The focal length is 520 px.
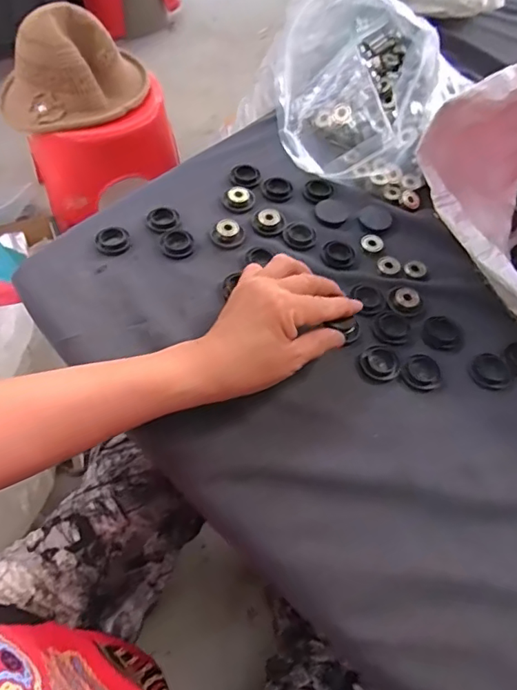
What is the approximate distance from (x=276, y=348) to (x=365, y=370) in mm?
104

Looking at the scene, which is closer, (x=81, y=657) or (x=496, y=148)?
(x=81, y=657)

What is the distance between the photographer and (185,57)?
1.561m

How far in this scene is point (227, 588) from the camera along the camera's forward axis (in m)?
0.797

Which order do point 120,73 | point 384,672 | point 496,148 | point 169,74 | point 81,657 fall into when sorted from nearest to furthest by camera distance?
point 384,672 < point 81,657 < point 496,148 < point 120,73 < point 169,74

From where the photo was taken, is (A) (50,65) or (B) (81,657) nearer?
(B) (81,657)

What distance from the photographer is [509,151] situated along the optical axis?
493mm

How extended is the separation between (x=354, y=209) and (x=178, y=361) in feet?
0.902

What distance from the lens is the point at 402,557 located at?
360 mm

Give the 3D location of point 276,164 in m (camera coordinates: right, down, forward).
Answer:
(0.019, -0.200, 0.578)

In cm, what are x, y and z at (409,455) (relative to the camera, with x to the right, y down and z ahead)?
(11.4, 8.4, 40.0)

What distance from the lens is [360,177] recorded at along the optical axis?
0.553m

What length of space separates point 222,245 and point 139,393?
0.672ft

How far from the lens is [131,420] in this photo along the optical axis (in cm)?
36.0

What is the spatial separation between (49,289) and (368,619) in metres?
0.364

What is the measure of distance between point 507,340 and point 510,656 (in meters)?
0.247

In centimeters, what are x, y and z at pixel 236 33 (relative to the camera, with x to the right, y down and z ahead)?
(-6.6, -91.9, 153.4)

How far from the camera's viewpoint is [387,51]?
2.046 feet

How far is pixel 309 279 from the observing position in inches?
16.35

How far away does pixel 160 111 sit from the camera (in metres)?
1.010

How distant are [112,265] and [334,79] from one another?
13.37 inches

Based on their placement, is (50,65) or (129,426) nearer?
(129,426)

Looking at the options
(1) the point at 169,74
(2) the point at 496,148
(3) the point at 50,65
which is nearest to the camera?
(2) the point at 496,148
